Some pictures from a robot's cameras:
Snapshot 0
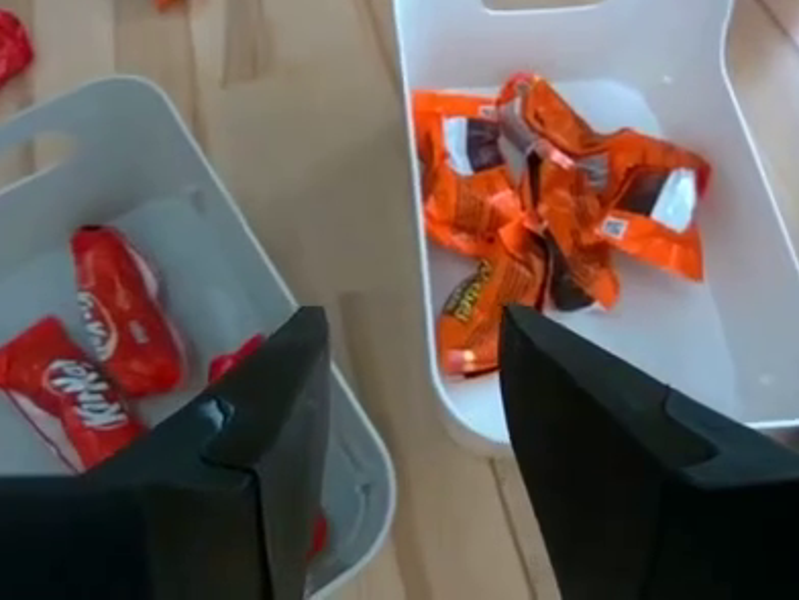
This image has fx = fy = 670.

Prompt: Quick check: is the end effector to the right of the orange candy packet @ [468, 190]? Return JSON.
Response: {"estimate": false}

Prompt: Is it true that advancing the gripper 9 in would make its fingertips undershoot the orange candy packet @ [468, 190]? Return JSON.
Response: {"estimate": false}

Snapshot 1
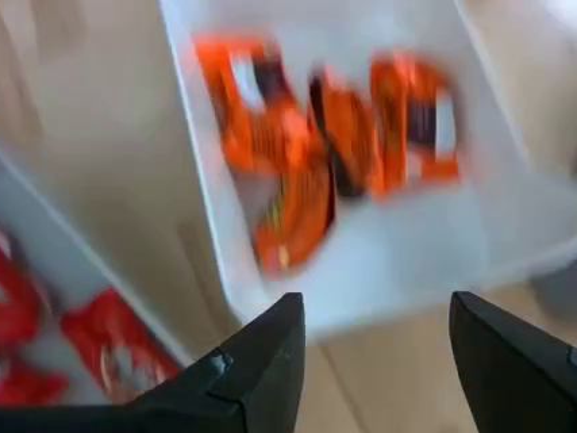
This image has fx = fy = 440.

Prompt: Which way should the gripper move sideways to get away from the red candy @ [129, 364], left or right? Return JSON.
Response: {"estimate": "right"}

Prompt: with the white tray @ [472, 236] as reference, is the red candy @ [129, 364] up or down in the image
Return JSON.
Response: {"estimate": "down"}

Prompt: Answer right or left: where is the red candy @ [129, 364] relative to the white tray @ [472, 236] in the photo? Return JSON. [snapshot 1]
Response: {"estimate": "left"}

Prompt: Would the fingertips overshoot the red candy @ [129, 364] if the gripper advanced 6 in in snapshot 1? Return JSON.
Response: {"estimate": true}

